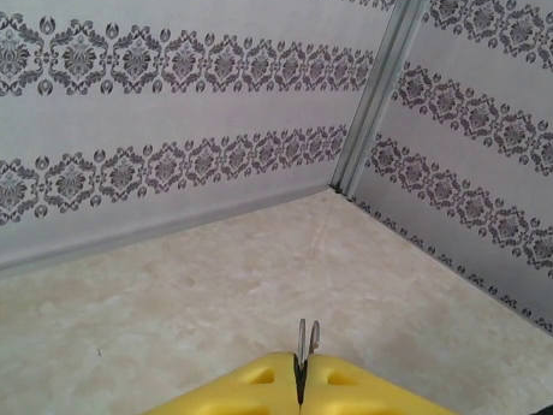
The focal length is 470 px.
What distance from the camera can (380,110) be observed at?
2.703 feet

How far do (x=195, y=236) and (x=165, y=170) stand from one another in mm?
91

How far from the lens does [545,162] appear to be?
2.192 feet

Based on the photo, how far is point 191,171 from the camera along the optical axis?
0.626 m

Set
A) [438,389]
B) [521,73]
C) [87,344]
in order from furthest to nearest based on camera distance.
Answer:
[521,73] > [438,389] > [87,344]

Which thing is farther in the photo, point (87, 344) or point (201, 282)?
point (201, 282)

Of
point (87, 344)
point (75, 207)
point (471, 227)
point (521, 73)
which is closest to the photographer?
point (87, 344)

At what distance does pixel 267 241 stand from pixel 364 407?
0.572 m

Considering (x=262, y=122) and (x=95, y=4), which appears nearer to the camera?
(x=95, y=4)

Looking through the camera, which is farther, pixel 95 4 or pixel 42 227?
pixel 42 227

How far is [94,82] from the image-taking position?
46.9 centimetres

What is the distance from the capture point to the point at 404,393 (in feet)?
0.243

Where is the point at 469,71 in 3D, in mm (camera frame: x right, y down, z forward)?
(299, -210, 717)

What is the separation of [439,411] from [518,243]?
0.735 metres

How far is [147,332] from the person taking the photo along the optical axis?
45.2cm

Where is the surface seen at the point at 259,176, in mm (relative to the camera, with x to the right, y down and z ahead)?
(-26, -48, 737)

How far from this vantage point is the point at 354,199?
2.989 feet

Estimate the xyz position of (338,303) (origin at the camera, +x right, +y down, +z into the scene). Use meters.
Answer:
(0.075, 0.115, 0.566)

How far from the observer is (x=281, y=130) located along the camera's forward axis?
2.362 feet

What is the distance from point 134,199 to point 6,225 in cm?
14.2

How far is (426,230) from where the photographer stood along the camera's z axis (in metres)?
0.819

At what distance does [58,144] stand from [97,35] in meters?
0.114
